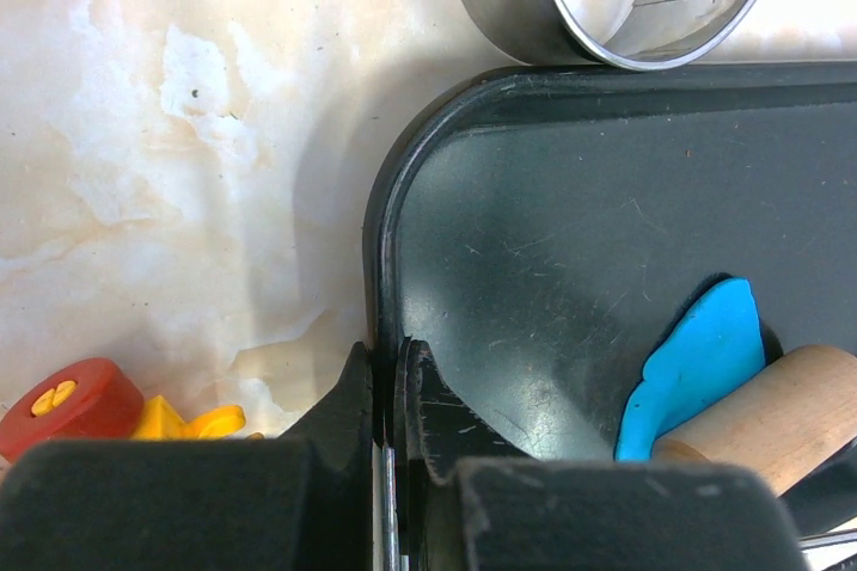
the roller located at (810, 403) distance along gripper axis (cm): 1.8
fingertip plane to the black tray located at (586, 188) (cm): 4.7
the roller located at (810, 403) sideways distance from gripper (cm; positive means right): 17.2
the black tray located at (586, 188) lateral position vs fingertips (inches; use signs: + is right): 2.4
